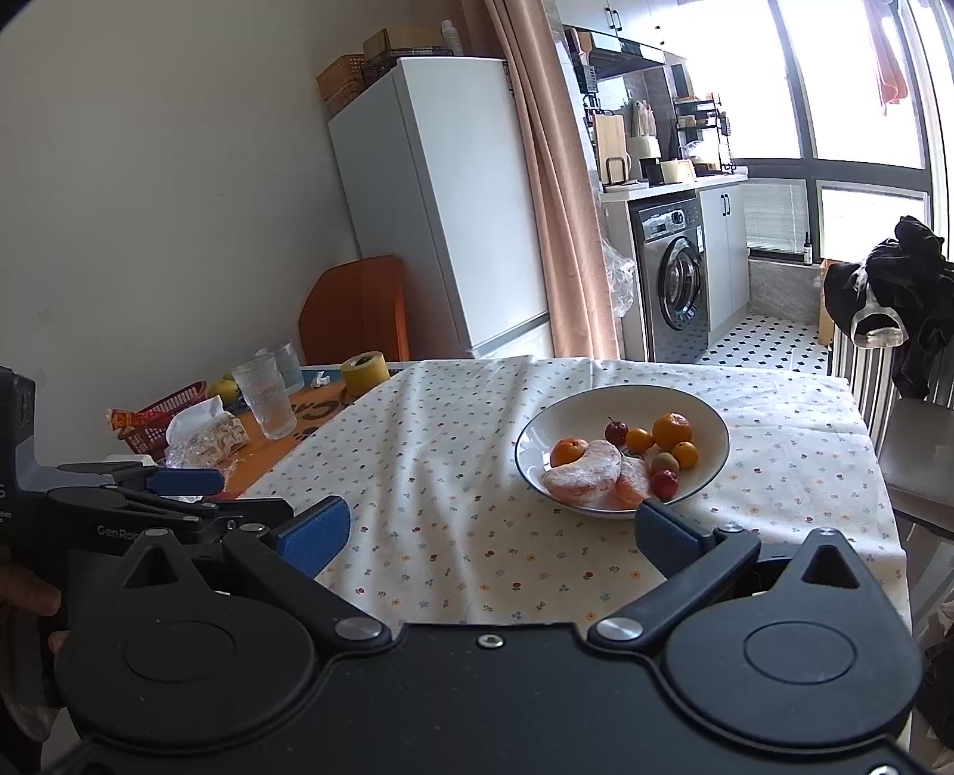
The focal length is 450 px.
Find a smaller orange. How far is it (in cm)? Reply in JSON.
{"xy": [567, 450], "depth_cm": 40.5}
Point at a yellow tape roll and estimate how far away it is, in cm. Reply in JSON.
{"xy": [362, 372], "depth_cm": 72.6}
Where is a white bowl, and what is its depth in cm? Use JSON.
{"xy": [581, 415], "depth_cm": 48.3}
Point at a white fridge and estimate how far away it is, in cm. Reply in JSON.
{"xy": [429, 149], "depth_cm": 102.9}
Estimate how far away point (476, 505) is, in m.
0.422
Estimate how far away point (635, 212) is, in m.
1.590
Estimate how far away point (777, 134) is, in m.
1.920
